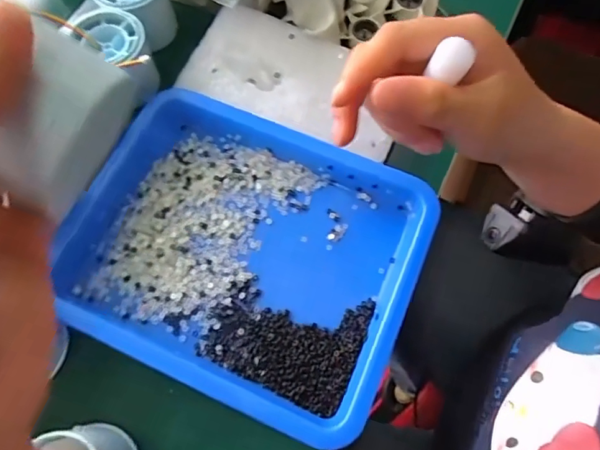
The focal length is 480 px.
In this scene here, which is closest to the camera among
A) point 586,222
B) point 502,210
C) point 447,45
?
point 447,45

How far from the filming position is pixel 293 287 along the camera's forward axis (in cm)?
31.9

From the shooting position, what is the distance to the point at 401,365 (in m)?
0.73

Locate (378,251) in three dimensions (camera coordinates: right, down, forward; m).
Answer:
(0.053, 0.018, 0.325)

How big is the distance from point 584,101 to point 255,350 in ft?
2.90

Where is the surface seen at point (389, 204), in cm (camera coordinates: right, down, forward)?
(6.3, -1.4, 33.4)

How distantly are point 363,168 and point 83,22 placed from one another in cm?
22.8

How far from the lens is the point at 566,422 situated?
22.4 centimetres

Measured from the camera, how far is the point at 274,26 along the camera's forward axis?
361 millimetres

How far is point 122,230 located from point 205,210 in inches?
2.28

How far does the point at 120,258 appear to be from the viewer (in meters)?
0.33

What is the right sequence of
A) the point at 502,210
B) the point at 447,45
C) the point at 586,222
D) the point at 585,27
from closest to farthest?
the point at 447,45 < the point at 586,222 < the point at 502,210 < the point at 585,27

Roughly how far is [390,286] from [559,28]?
714mm

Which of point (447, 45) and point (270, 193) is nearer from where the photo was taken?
point (447, 45)

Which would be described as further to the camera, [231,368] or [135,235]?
[135,235]

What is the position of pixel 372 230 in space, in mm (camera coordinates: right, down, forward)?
(50, 3, 330)

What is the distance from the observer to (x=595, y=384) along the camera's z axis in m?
0.22

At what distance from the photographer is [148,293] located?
31.7 centimetres

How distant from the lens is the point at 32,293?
142mm

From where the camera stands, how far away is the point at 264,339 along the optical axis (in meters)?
0.30

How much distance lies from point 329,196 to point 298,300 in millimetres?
76

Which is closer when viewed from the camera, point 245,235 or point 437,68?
point 437,68

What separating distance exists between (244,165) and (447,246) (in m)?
0.32
